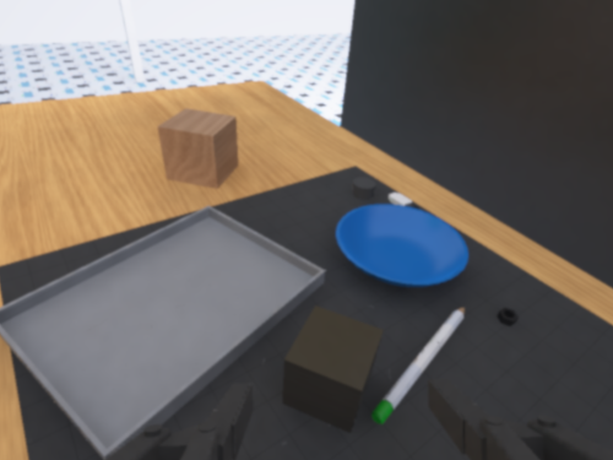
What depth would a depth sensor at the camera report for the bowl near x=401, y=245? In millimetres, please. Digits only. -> 372
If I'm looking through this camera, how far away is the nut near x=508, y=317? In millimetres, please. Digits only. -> 309
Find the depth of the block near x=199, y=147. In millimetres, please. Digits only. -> 422
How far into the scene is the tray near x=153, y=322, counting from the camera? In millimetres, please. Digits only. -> 282
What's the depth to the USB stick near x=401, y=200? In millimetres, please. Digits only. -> 435
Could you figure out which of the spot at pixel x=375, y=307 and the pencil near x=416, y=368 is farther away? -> spot at pixel x=375, y=307
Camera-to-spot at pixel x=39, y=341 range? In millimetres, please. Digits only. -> 263
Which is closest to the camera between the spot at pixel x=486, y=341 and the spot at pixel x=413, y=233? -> spot at pixel x=486, y=341
